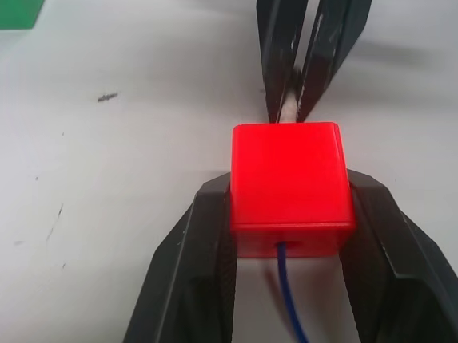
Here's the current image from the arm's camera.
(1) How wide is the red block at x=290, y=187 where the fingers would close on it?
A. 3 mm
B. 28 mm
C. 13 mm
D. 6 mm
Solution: B
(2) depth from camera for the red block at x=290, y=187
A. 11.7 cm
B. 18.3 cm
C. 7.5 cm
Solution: C
